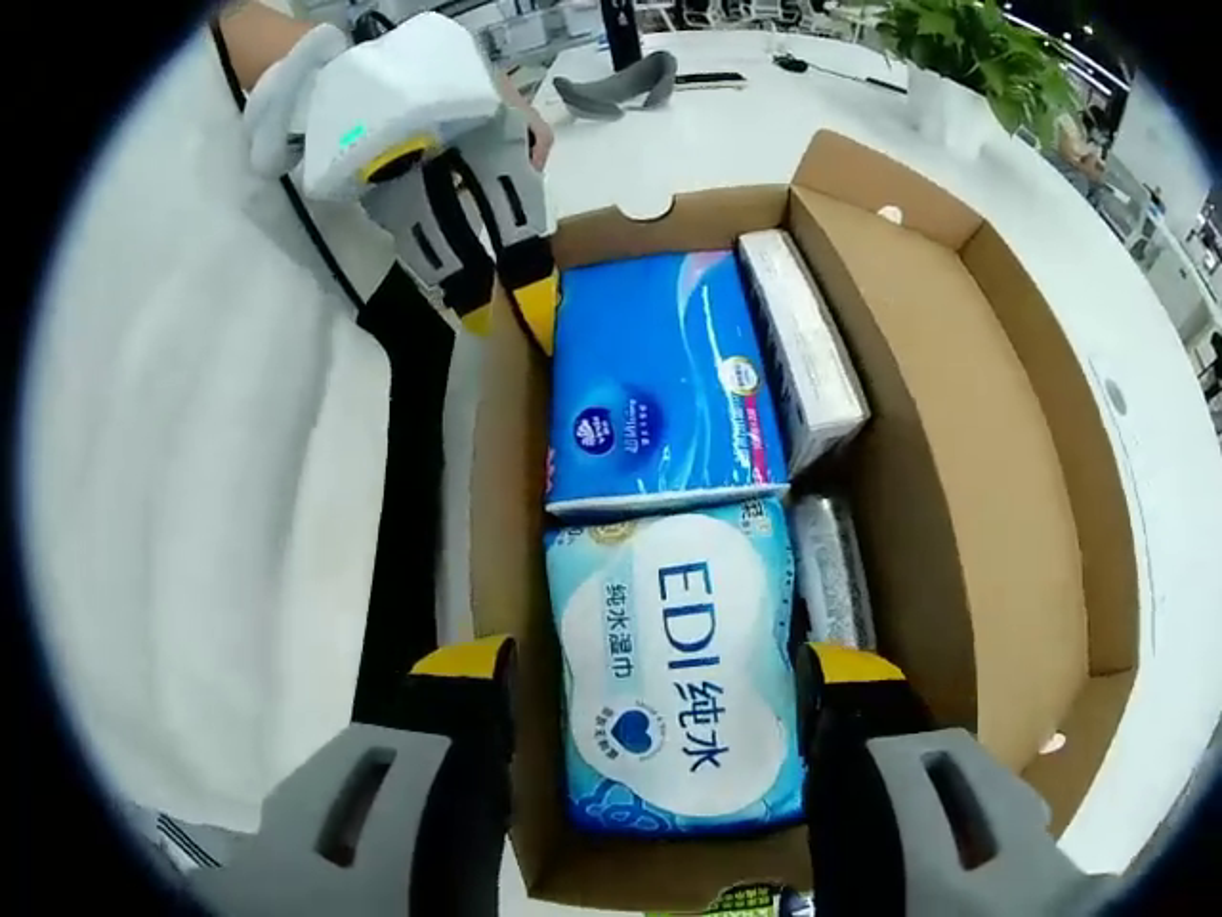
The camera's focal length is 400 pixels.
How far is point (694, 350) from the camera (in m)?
0.165
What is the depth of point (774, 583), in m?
0.130
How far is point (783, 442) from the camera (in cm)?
16.5
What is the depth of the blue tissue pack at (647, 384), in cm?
17.1
